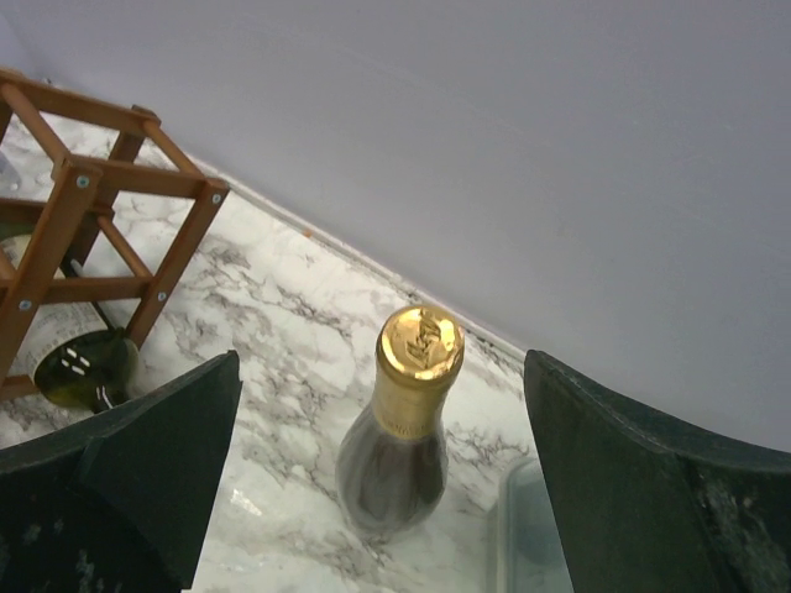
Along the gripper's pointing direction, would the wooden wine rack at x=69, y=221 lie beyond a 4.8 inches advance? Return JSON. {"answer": true}
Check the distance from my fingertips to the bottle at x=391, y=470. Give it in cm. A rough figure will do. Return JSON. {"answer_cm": 11}
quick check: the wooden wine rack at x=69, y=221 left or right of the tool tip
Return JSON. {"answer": "left"}
